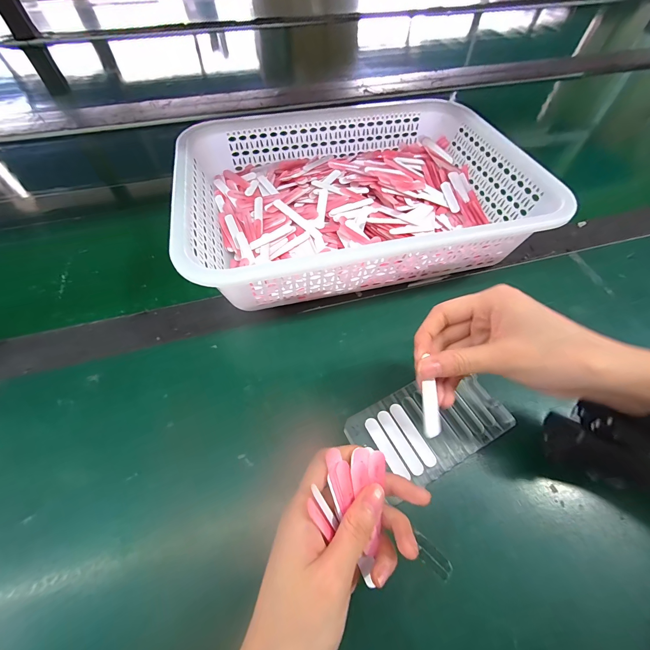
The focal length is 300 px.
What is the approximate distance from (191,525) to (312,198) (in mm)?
335

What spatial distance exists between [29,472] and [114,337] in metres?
0.12

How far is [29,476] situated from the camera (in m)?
0.23

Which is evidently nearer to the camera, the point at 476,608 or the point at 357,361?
the point at 476,608

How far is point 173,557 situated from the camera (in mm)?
210

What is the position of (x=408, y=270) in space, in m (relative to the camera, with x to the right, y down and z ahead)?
(0.082, -0.053, 0.299)

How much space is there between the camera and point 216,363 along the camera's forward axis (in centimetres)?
27.7

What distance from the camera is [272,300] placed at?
283 mm

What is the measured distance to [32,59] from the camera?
733 millimetres

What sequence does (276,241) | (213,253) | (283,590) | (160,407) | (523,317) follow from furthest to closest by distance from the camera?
(276,241) > (213,253) > (160,407) > (523,317) > (283,590)

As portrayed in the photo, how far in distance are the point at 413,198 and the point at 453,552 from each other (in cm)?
35.3

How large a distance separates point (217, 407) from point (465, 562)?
0.696ft

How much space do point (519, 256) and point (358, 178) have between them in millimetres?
207

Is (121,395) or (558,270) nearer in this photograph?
(121,395)

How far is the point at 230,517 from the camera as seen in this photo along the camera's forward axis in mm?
218

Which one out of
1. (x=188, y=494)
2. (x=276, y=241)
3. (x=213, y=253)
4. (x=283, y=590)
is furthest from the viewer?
(x=276, y=241)

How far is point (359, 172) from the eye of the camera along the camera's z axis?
1.204 ft

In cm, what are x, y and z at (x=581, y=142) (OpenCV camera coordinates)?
(107.8, -76.8, 127.7)

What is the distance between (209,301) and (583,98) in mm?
1613

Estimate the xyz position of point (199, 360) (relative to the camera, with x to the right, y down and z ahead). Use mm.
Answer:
(-114, 33, 277)

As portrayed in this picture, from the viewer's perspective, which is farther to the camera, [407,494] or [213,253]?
[213,253]

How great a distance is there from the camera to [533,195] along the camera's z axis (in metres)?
0.31

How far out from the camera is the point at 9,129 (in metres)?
0.48
